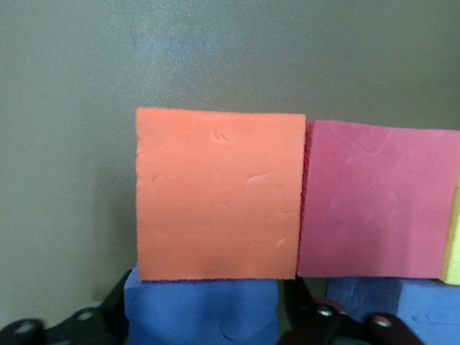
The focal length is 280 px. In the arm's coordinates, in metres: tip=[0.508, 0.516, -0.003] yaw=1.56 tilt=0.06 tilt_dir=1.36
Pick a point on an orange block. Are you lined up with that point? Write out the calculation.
Orange block: at (220, 194)
Going straight down, the gripper lands at: (213, 273)
Offset right in the picture ≈ 0.003 m
Offset up in the picture ≈ 0.061 m
Picture right, in the arm's axes = (cos(yaw), sin(yaw)) = (cos(1.56), sin(1.56)) = (0.011, 1.000)
Picture up, in the arm's axes = (-sin(yaw), cos(yaw)) = (-1.000, 0.011)
Move = offset right · picture right + offset up · picture up = 0.003 · (0.011, 1.000) + 0.061 · (-1.000, 0.011) = (-0.061, 0.004) m
Target = tip + move = (0.508, 0.516) + (-0.061, 0.004) = (0.447, 0.520) m
Length of the move = √((-0.061)² + 0.004²) = 0.061 m
Lined up (within 0.02 m)? 0.061 ≥ 0.02, so no
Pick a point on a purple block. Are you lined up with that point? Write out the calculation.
Purple block: at (377, 201)
Going straight down, the gripper lands at: (213, 273)
Offset right in the picture ≈ 0.059 m
Offset up in the picture ≈ 0.057 m
Picture right, in the arm's axes = (cos(yaw), sin(yaw)) = (cos(1.56), sin(1.56)) = (0.011, 1.000)
Picture up, in the arm's axes = (-sin(yaw), cos(yaw)) = (-1.000, 0.011)
Move = offset right · picture right + offset up · picture up = 0.059 · (0.011, 1.000) + 0.057 · (-1.000, 0.011) = (-0.056, 0.060) m
Target = tip + move = (0.508, 0.516) + (-0.056, 0.060) = (0.452, 0.576) m
Length of the move = √((-0.056)² + 0.060²) = 0.082 m
Lined up (within 0.02 m)? 0.082 ≥ 0.02, so no
